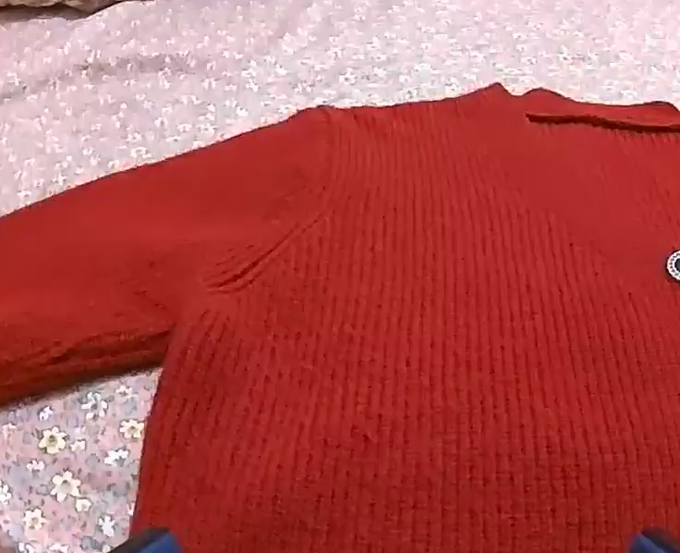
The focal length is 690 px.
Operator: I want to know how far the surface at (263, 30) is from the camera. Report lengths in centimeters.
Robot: 54.1 cm
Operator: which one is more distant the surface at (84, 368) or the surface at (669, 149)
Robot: the surface at (669, 149)
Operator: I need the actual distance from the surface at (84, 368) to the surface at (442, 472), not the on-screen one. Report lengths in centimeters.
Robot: 14.3 cm
